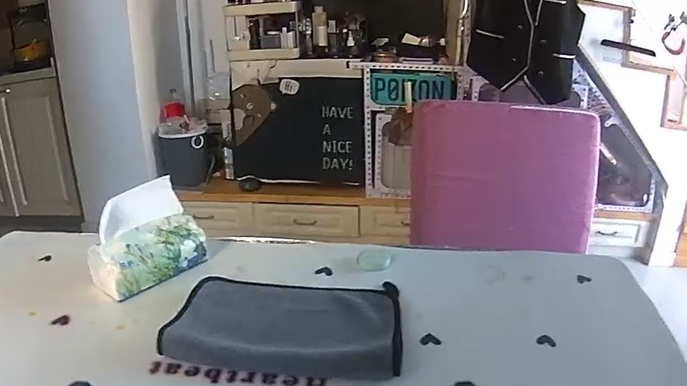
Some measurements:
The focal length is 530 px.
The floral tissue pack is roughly 179 mm across.
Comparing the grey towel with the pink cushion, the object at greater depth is the pink cushion.
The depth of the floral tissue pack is 802 mm.
